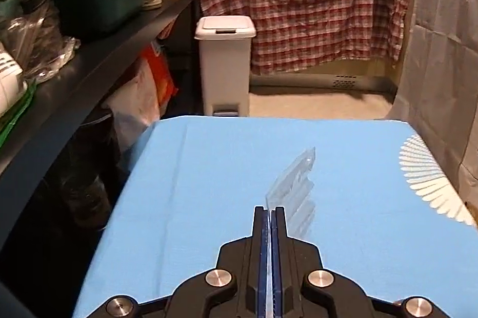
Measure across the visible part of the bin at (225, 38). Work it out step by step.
Physical span ≈ 16.5 cm
Edge pixels: (200, 65), (250, 65)
Span in the image = 250 - 200 = 50 px
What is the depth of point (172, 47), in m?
1.12
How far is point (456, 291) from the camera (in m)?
0.27
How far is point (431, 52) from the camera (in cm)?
93.4
